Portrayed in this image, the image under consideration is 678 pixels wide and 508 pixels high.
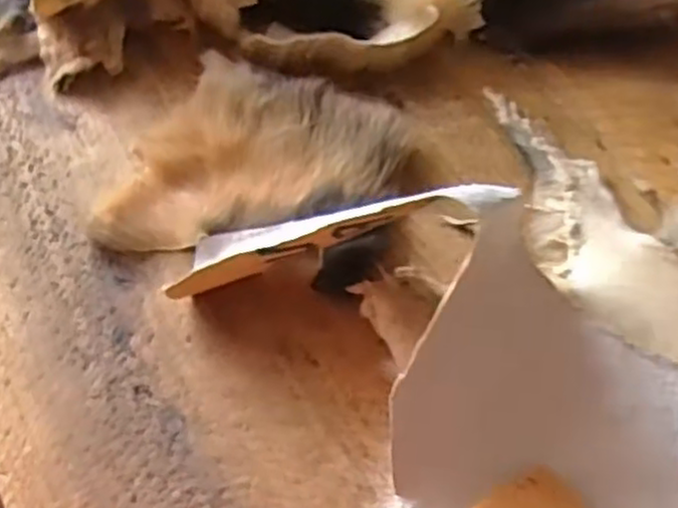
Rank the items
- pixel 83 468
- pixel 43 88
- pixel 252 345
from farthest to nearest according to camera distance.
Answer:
1. pixel 43 88
2. pixel 252 345
3. pixel 83 468

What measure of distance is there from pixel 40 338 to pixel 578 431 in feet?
0.894

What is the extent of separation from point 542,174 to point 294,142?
14.4 centimetres

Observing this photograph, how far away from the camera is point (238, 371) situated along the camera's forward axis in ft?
1.261

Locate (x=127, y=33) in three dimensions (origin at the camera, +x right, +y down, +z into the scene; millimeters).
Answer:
(-144, -150, 503)

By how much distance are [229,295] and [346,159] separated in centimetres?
10.5

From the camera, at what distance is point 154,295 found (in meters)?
0.407

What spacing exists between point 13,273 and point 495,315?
26.2 cm

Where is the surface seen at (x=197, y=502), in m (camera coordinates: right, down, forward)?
(-0.067, 0.117, 0.349)

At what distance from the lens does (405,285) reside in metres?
0.389

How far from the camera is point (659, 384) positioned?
35.0 cm

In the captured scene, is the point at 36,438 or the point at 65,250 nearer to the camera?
the point at 36,438

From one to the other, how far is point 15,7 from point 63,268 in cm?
21.0

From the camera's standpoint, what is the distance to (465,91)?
1.594 feet

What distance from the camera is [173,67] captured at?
0.492 m

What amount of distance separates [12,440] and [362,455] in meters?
0.173

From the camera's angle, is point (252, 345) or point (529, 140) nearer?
point (252, 345)

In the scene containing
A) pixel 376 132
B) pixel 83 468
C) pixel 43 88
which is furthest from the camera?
pixel 43 88

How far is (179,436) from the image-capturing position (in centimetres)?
36.5

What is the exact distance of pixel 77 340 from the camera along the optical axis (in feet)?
1.284

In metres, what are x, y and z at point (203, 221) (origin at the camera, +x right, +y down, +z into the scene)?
(-0.077, -0.018, 0.420)

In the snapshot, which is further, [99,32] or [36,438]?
[99,32]

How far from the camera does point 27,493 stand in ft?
1.143
